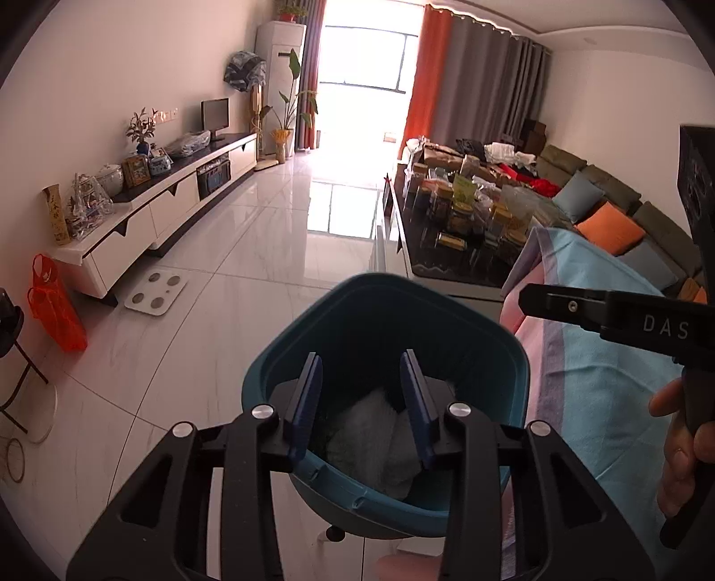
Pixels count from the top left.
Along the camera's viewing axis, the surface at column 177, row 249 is 1.35 metres out.
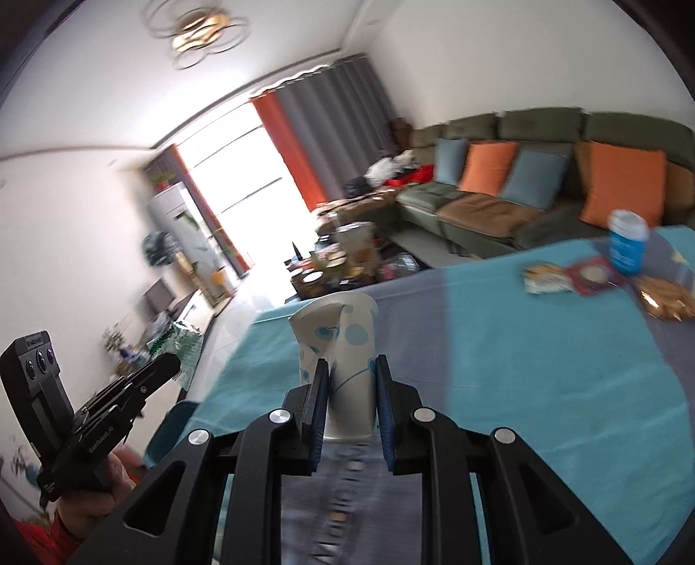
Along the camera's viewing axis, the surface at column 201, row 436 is 0.06 metres out.
